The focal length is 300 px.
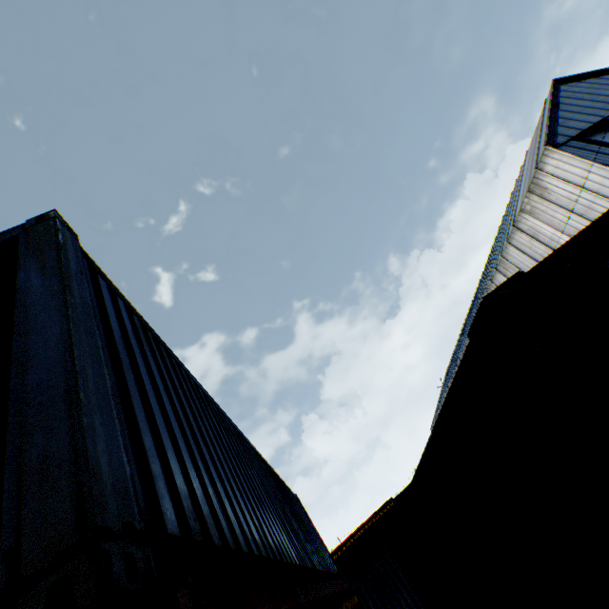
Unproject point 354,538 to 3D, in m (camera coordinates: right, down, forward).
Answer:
(4.58, 21.40, 27.89)

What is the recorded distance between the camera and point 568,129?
66.2ft

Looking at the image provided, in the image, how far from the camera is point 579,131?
779 inches

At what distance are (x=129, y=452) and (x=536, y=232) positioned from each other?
26.7 meters

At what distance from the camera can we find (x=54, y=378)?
1405 mm

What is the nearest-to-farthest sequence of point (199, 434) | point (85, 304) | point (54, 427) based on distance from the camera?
1. point (54, 427)
2. point (85, 304)
3. point (199, 434)

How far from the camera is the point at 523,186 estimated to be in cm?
2341

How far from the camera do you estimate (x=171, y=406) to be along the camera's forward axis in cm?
284

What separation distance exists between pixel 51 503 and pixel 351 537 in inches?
1353

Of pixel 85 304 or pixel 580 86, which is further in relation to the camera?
pixel 580 86

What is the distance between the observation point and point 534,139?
85.4 feet

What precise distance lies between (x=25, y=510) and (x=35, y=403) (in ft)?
1.48

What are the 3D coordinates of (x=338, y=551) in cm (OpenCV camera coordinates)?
(304, 2225, 2744)

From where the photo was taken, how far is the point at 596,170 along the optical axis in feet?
54.6

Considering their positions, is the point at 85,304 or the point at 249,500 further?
the point at 249,500

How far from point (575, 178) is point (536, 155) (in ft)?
13.3

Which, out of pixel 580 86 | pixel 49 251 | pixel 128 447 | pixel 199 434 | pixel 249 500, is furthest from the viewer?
pixel 580 86

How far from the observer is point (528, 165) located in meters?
24.5

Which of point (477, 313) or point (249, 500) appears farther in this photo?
point (249, 500)

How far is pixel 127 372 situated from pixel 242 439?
4.58 metres

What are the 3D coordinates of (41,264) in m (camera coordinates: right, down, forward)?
(-1.82, -0.28, 2.11)

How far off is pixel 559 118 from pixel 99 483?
30924mm

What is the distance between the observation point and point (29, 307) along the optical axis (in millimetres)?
1797
